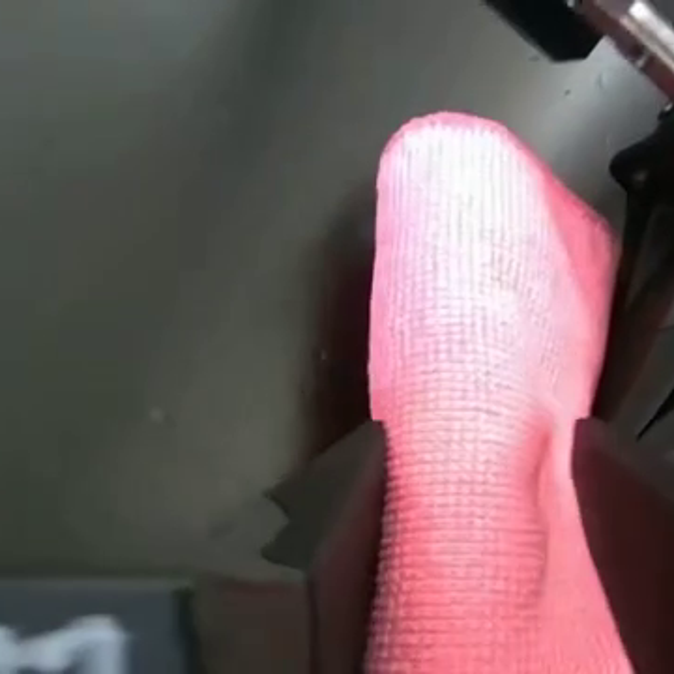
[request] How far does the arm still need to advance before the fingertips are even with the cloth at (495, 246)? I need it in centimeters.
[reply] 1.6 centimeters
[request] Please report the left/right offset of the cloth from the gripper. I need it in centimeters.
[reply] 0.4 centimeters right
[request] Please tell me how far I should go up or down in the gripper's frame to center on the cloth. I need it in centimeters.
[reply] 3.2 centimeters up
